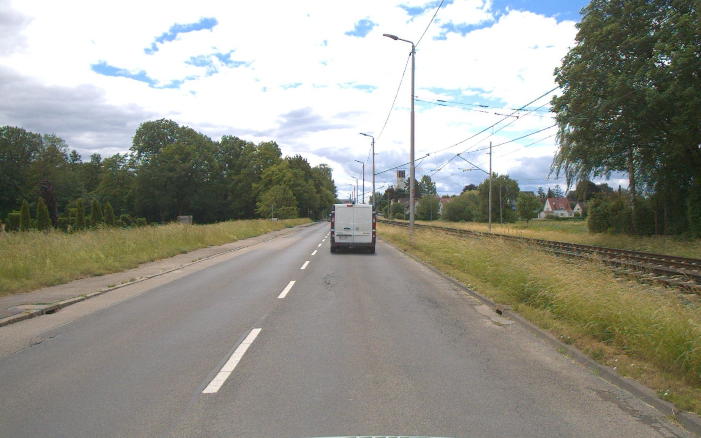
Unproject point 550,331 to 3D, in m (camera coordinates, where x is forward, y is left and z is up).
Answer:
(7.80, -2.62, -1.41)

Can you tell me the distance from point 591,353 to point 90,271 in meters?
12.7

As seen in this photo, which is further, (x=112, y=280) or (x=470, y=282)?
(x=112, y=280)

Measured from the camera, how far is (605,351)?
641 cm

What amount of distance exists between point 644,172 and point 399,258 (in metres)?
27.8

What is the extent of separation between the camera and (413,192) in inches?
1045

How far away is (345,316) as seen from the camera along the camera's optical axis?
9.31 metres

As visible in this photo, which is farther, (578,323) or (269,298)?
(269,298)

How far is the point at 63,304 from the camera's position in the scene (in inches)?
413

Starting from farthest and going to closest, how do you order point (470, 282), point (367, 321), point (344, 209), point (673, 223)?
point (673, 223) → point (344, 209) → point (470, 282) → point (367, 321)

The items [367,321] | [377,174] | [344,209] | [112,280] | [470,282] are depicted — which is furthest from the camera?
[377,174]

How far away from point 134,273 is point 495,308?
1069 centimetres

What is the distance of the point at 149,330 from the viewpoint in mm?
8209

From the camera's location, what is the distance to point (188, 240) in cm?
2632

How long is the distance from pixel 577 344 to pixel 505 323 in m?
1.77

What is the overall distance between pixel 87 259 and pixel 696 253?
2371 centimetres

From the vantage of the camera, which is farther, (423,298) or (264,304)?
(423,298)

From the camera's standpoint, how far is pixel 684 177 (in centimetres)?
3822

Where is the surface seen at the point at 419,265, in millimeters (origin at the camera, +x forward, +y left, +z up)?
(19017, -2181, -1404)

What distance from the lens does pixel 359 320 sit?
29.0ft

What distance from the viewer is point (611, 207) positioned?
150 feet

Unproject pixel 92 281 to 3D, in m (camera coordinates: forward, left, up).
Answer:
(14.14, 6.07, -1.40)

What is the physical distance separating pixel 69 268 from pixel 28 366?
9.11 metres
